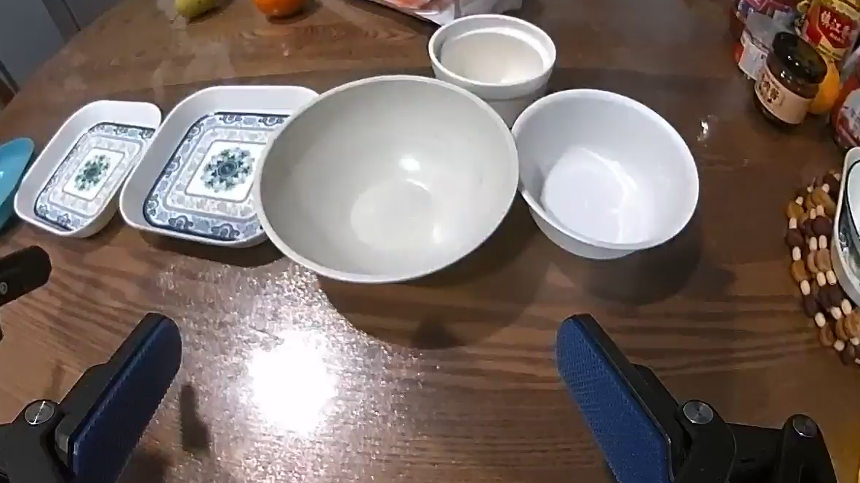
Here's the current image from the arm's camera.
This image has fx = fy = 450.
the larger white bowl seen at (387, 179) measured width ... 5.5 inches
